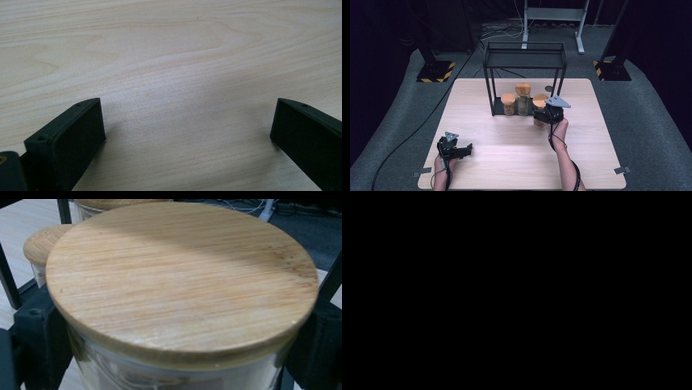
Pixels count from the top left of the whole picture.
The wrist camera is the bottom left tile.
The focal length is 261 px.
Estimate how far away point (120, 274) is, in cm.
6.8
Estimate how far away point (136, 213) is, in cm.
9.6
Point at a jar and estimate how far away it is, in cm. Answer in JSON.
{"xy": [175, 361], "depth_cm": 5.1}
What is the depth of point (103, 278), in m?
0.066
